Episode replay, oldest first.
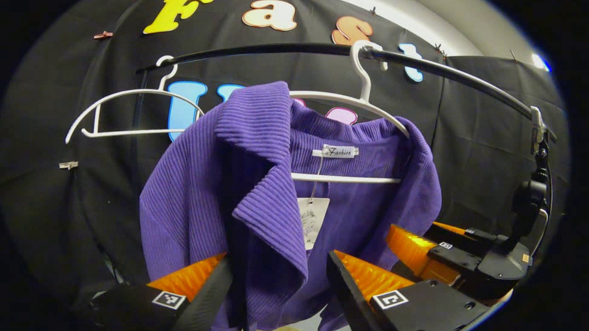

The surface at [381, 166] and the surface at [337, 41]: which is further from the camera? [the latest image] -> surface at [337, 41]
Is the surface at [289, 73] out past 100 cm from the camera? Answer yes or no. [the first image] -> no
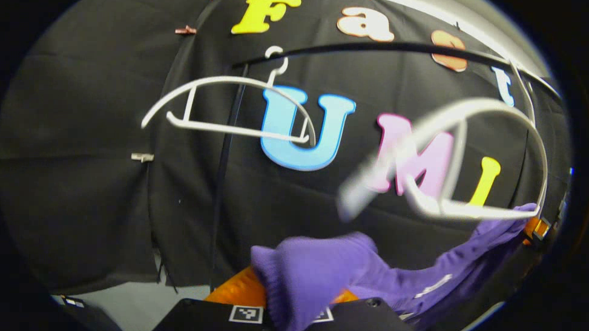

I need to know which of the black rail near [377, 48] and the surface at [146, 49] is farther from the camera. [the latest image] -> surface at [146, 49]
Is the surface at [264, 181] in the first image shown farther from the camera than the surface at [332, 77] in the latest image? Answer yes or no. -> no
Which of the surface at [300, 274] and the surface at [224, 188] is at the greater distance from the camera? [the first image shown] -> surface at [224, 188]
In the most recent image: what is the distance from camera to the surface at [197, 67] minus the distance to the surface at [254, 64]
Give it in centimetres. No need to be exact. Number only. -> 33
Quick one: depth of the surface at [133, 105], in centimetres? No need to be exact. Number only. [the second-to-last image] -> 53
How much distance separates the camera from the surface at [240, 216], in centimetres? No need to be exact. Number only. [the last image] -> 70
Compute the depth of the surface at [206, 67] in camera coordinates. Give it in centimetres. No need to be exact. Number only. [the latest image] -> 68
